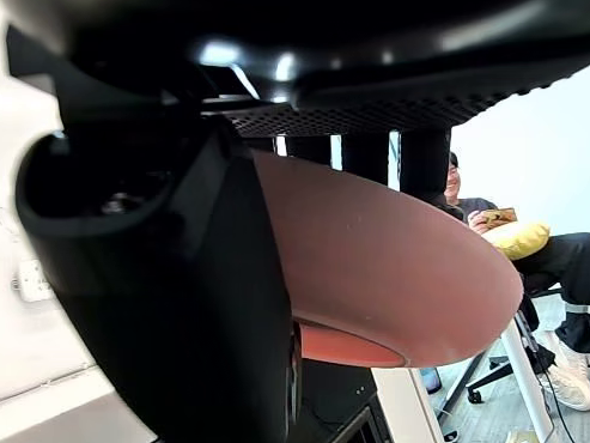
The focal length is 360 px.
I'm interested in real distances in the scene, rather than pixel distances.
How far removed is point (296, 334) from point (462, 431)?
5.402 feet

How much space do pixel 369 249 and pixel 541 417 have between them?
4.286 feet

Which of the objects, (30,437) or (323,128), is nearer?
(323,128)

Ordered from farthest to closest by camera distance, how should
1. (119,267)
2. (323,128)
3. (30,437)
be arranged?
1. (30,437)
2. (323,128)
3. (119,267)

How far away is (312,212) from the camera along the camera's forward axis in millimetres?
80

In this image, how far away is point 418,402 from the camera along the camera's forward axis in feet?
1.72

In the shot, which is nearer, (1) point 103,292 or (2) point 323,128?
(1) point 103,292

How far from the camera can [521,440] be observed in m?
1.11

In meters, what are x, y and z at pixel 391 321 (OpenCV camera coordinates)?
(0.024, 0.024, 0.085)

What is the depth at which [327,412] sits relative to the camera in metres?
0.38

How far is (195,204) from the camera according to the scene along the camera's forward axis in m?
0.05

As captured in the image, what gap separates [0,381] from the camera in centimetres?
63.5

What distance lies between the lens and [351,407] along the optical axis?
16.12 inches

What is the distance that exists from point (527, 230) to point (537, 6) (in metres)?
1.58

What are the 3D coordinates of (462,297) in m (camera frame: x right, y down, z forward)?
(0.044, 0.020, 0.089)

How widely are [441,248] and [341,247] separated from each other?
0.083 feet

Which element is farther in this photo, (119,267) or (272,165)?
(272,165)

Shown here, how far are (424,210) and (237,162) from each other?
4.5cm

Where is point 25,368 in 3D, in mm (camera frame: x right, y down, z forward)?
(-460, 253, 664)

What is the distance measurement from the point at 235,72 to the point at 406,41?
0.081 ft

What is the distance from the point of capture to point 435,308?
87 mm

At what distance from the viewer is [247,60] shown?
0.172 ft

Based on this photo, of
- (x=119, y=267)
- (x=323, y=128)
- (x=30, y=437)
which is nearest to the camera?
(x=119, y=267)
